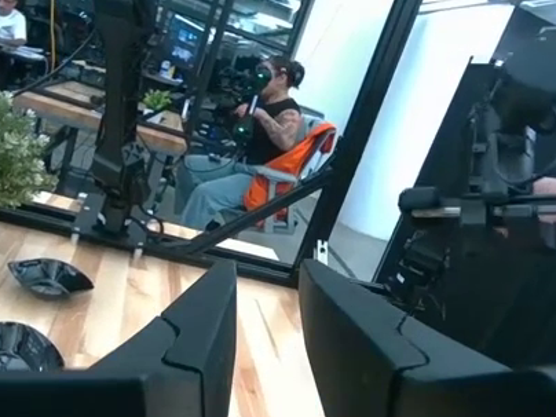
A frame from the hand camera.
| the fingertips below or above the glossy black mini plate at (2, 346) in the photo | Above. |
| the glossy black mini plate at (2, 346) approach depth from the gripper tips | 0.26 m. |
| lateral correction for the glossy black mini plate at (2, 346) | Left. |
